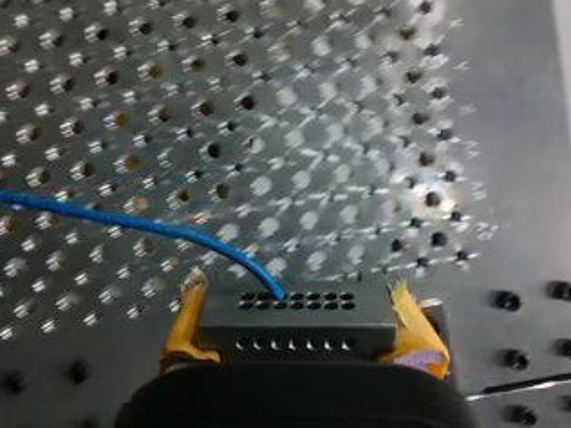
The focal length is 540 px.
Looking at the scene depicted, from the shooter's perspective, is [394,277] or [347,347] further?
[394,277]

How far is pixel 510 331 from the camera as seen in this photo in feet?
0.886

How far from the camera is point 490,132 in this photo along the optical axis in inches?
10.35

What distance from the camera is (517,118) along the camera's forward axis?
0.263m

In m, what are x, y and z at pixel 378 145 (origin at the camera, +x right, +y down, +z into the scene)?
(0.044, -0.033, 0.260)

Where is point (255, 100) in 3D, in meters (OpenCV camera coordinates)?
(-0.014, -0.053, 0.256)

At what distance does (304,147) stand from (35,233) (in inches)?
5.18

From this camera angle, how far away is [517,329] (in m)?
0.270

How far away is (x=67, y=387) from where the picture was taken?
0.260 metres

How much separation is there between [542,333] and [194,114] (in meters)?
0.202

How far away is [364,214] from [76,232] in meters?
0.136

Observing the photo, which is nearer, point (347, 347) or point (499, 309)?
point (347, 347)

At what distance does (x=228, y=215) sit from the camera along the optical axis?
25.8 cm

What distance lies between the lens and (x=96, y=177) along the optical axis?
253 millimetres

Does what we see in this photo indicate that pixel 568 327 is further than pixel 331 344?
Yes

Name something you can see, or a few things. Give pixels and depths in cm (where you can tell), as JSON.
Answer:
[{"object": "blue cable", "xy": [82, 212]}, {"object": "black connector", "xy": [299, 340], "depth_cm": 10.7}]

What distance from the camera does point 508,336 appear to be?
27.0cm
